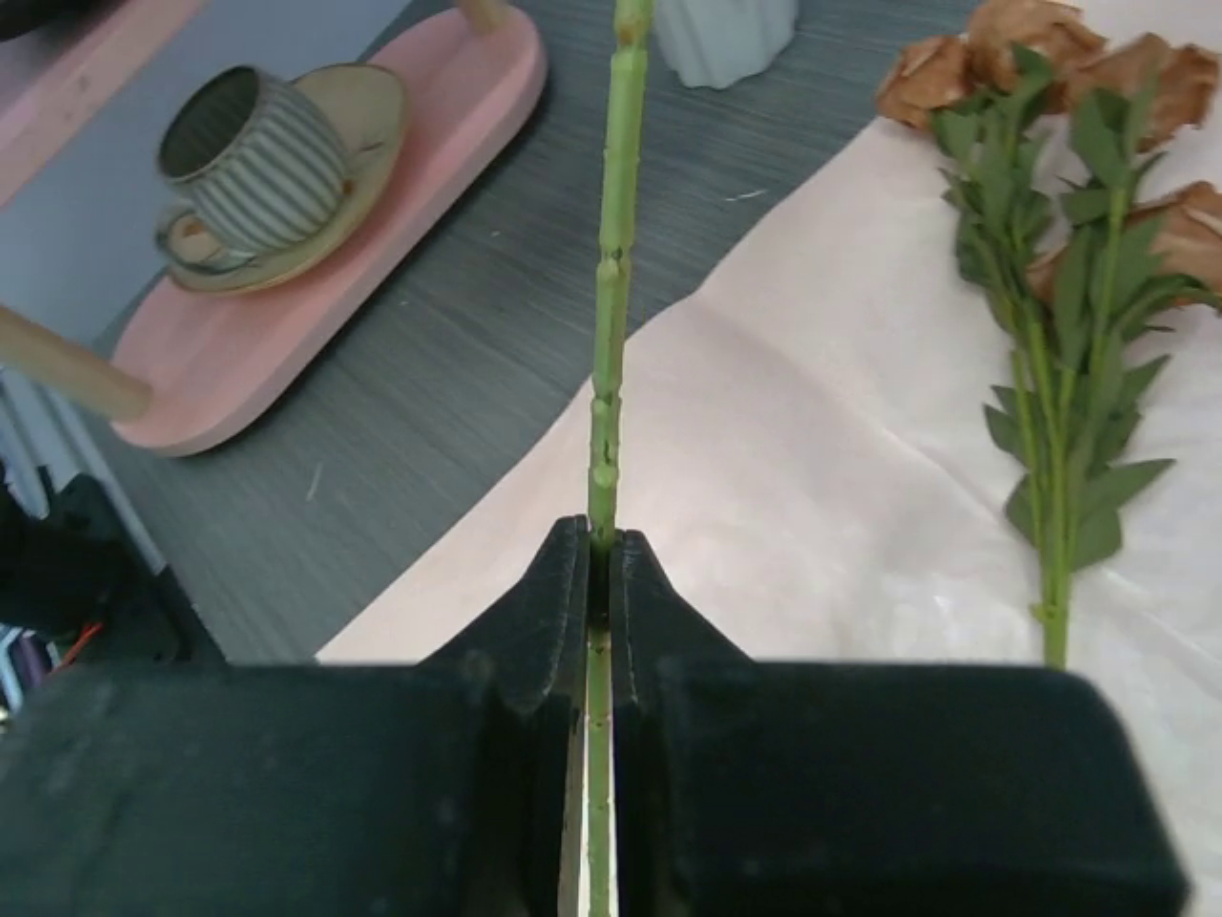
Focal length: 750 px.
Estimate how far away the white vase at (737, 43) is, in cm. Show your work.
Real span ≈ 7.4 cm
Edges: (659, 43), (787, 43)
Apparent span = 787 − 659 = 128 px
Distance from the camera = focal length × real span ÷ apparent span = 750 × 7.4 ÷ 128 = 43.4 cm
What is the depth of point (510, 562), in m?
0.356
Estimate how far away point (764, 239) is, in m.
0.380
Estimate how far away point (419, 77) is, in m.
0.526
